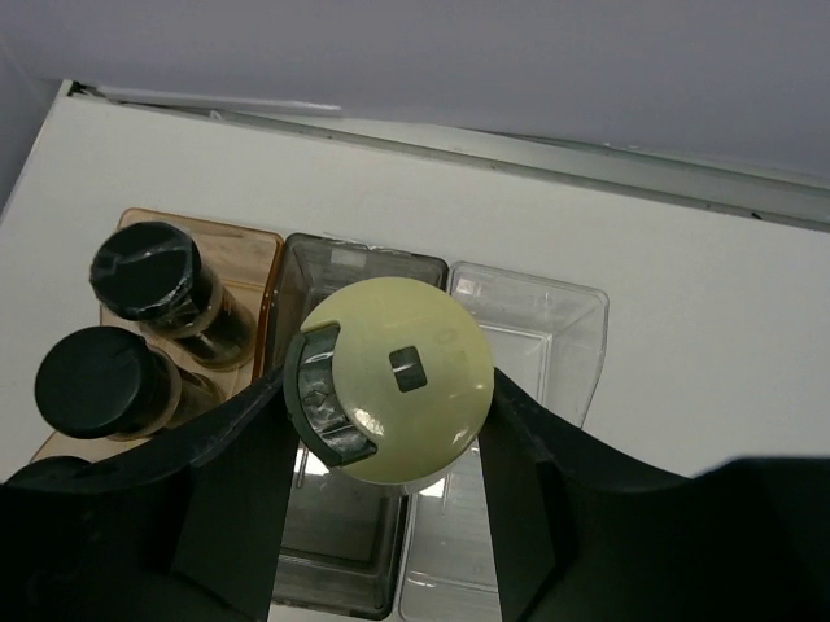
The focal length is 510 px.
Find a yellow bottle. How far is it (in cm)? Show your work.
Position in the image: (402, 369)
Opposite edges: (344, 470), (435, 288)
Span in pixels = √((435 − 344)² + (470 − 288)²) = 203 px
True span ≈ 4.7 cm
Distance from the camera = focal length × true span ÷ span in pixels = 510 × 4.7 ÷ 203 = 11.8 cm
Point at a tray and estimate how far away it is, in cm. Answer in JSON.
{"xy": [571, 301], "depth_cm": 31.7}
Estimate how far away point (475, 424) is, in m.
0.115
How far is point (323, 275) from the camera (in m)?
0.279
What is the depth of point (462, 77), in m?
0.318
